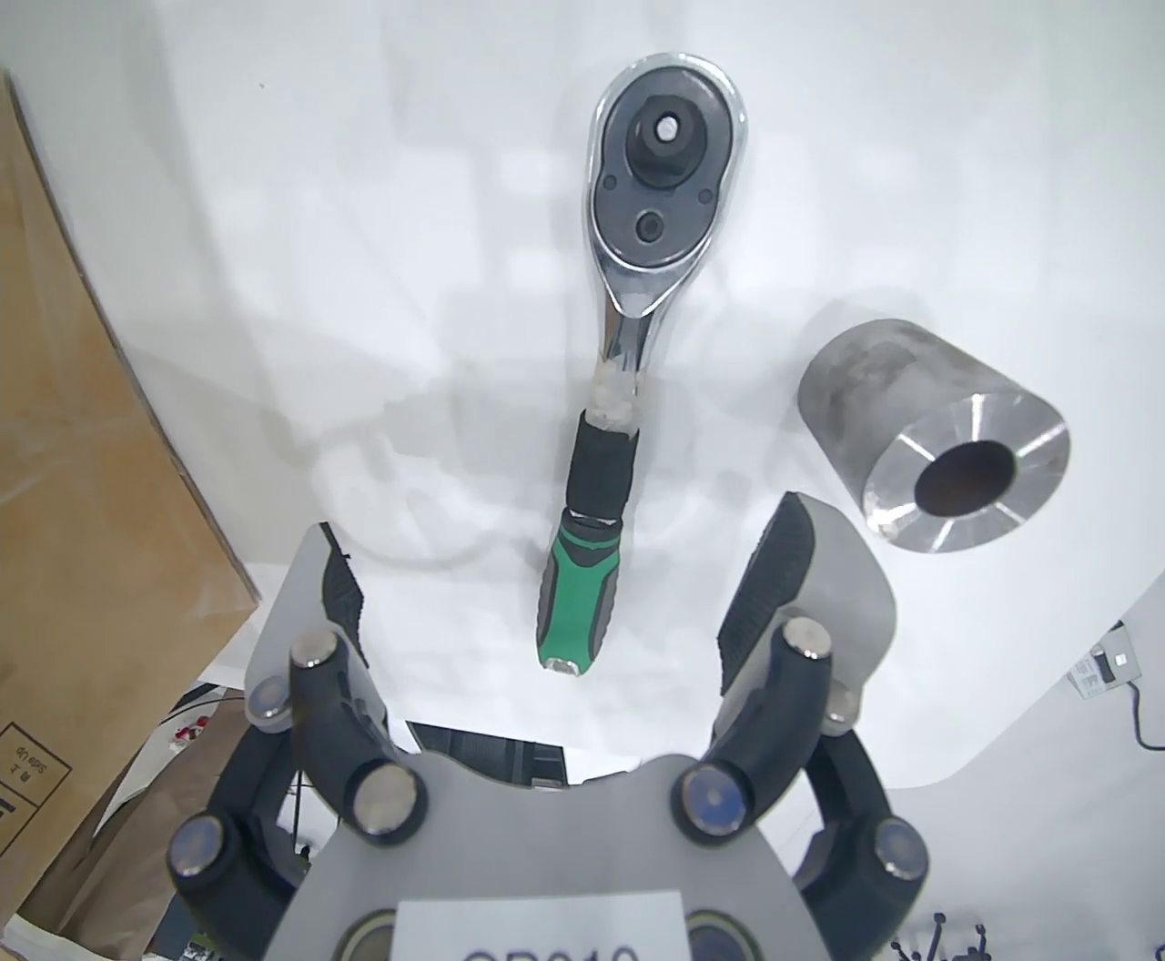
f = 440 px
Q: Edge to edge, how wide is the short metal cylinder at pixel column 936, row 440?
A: 4.1 cm.
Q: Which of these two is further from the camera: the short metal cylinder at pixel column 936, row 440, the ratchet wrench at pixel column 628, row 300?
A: The ratchet wrench.
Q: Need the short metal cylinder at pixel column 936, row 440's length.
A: 5.9 cm.
